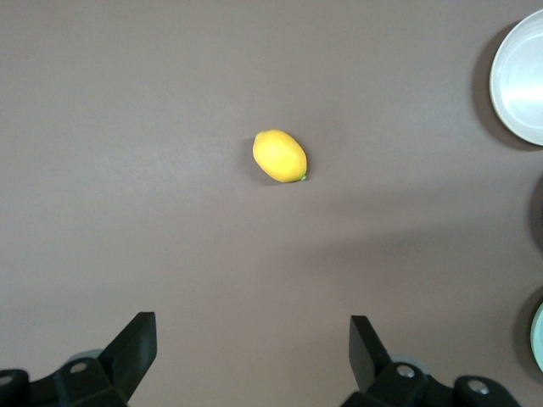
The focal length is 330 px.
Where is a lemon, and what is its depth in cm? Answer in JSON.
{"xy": [277, 153], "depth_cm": 45.4}
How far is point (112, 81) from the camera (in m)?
0.50
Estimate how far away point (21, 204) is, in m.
0.52
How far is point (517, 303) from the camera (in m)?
0.53
